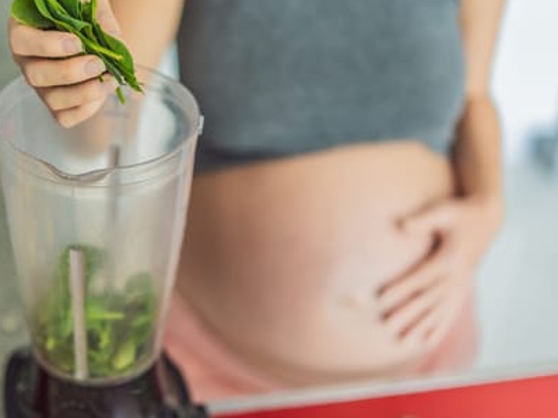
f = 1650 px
Hey, how wide's the clear plastic blender jug? Answer: My estimate is 13 centimeters.
Which has the larger distance to the camera, the pink trousers or the clear plastic blender jug? Answer: That's the pink trousers.
